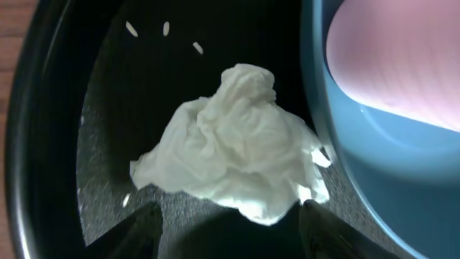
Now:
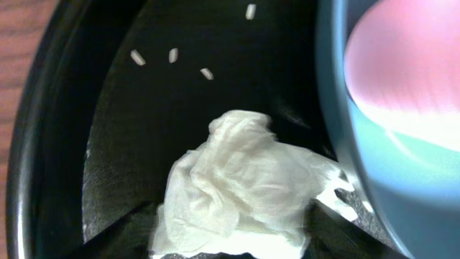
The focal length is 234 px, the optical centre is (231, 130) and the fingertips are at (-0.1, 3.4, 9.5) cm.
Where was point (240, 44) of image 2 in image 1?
[230, 21]
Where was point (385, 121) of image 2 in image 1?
[358, 94]
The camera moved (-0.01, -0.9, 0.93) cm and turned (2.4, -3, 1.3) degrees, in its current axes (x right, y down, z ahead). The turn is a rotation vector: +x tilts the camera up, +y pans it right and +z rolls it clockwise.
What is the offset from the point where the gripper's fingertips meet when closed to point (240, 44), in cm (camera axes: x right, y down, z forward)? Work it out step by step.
Same point in image 1: (230, 21)
Lens distortion: small, but the parallax is too slight for a reliable depth
Depth: about 10.1 cm
Right of the camera = (x - centre x) * depth / focal length = (240 - 231) * 10.1 / 234 = 0.4 cm
Down from the camera = (y - centre y) * depth / focal length = (44 - 130) * 10.1 / 234 = -3.7 cm
From the fingertips = (right, down, depth) - fingertips = (0.4, -3.7, 10.1) - (-0.1, 3.4, 9.5) = (0.5, -7.1, 0.6) cm
Between the fingers? no
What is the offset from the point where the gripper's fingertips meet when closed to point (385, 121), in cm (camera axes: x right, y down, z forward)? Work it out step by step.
Same point in image 1: (358, 94)
Lens distortion: small
Corrected for the turn = (358, 94) rotated by (-2.4, 3, -1.3) degrees = (373, 100)
Shift in y = 100 - 121 = -21 px
Pixels from centre = 100 - 130 = -30 px
Depth = (focal length * move down - pixels from centre * move ahead) / shift = (234 * (-0.9) - (-30) * 0.93) / (-21) = (-210.6 - (-27.9)) / (-21) = -182.7 / (-21) = 8.7 cm
Right of the camera = (x - centre x) * depth / focal length = (385 - 231) * 8.7 / 234 = 5.7 cm
Down from the camera = (y - centre y) * depth / focal length = (121 - 130) * 8.7 / 234 = -0.3 cm
From the fingertips = (right, down, depth) - fingertips = (5.7, -0.3, 8.7) - (-0.1, 3.4, 9.5) = (5.8, -3.7, -0.8) cm
Between the fingers? no
